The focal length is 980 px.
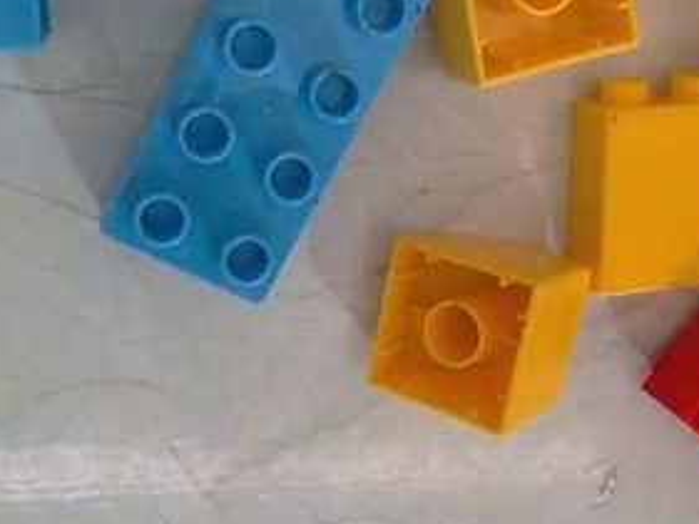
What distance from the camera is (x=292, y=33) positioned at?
0.165 meters

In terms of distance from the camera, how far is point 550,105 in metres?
0.200

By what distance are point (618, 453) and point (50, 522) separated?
12.8cm

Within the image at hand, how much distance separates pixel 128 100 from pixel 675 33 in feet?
0.365

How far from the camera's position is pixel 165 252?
169 millimetres

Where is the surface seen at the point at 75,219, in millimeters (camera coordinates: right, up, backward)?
(-50, 8, -184)

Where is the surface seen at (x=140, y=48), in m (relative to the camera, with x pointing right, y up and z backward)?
(-0.037, 0.038, -0.178)

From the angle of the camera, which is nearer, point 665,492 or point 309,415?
point 309,415

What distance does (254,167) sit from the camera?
0.169m

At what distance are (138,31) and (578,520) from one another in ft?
0.488

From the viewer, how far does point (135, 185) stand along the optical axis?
165 millimetres

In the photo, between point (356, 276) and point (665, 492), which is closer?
point (356, 276)

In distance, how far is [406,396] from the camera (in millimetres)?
192

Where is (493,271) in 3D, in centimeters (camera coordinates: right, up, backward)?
(2.7, -0.2, -17.9)

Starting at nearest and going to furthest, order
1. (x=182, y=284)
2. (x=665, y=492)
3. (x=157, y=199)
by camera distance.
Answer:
(x=157, y=199) → (x=182, y=284) → (x=665, y=492)

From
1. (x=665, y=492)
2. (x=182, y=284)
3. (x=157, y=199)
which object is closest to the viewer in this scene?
(x=157, y=199)

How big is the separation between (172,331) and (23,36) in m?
0.069

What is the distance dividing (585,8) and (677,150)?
1.44 inches

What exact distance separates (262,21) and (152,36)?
29 mm

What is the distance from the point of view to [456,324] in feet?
0.629

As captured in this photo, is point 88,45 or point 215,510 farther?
point 215,510

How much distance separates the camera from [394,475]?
0.215m

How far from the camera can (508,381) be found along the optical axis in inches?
7.24
